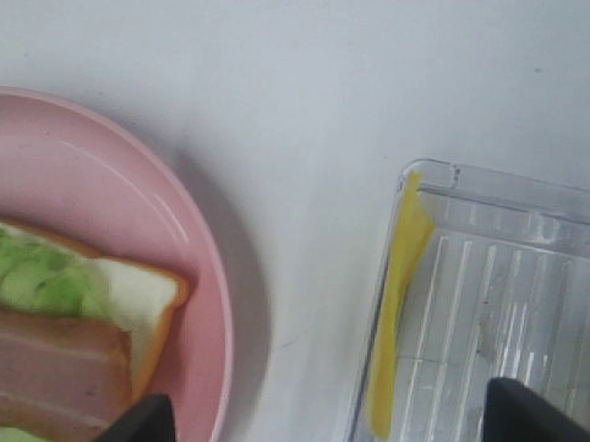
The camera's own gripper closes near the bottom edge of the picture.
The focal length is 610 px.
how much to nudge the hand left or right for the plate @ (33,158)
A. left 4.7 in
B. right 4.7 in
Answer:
A
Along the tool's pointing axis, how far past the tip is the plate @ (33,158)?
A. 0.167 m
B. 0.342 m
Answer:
A
